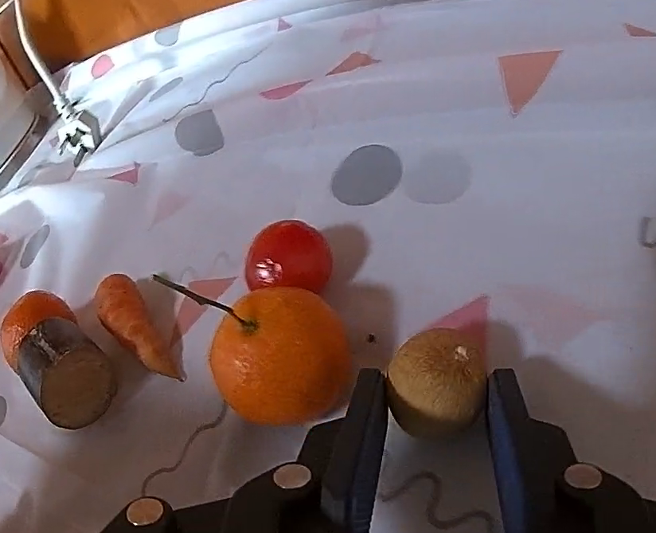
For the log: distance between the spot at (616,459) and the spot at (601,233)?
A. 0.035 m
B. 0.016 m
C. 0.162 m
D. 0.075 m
D
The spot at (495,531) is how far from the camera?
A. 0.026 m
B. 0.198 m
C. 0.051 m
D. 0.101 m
D
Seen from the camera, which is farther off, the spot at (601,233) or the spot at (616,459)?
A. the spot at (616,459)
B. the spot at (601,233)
B
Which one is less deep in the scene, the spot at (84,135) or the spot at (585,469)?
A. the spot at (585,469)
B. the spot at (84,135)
A
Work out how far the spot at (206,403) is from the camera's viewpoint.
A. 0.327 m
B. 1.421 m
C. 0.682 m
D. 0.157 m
D
